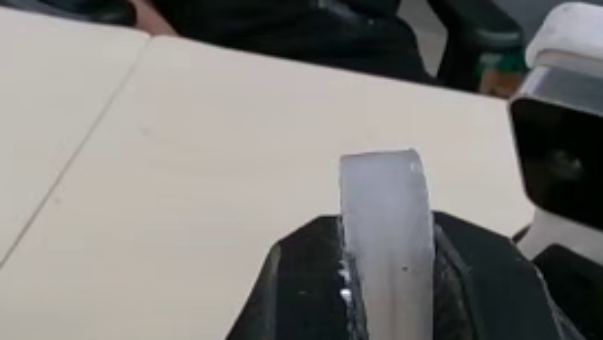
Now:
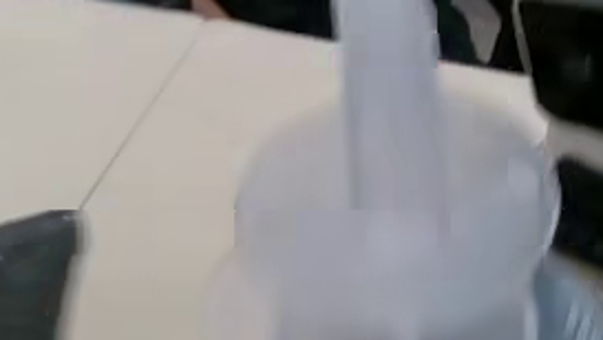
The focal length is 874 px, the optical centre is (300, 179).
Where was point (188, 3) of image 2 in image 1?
[133, 16]
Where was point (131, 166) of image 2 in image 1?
[73, 193]
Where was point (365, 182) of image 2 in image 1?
moved
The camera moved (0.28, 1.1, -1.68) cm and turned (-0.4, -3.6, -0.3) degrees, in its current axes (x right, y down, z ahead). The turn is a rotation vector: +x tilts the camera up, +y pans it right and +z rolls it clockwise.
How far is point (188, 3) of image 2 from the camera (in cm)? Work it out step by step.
In image 1: (133, 16)
Lens distortion: small
With the camera's turn undone = (133, 16) rotated by (0.4, 3.6, 0.3) degrees = (190, 11)
Shift in y = 11 - 3 = 8 px, too small to triangulate
Depth by eye: about 102.5 cm
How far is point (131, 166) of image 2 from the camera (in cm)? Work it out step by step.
In image 1: (73, 193)
Lens distortion: small
With the camera's turn undone = (73, 193) rotated by (0.4, 3.6, 0.3) degrees = (131, 186)
Shift in y = 186 - 166 = 20 px
Pixels from centre = 186 - 179 = 7 px
Depth = (focal length * move down - pixels from centre * move ahead) / shift = (874 * 1.1 - 7 * (-1.68)) / 20 = (961.4 - (-11.76)) / 20 = 973.16 / 20 = 48.7 cm
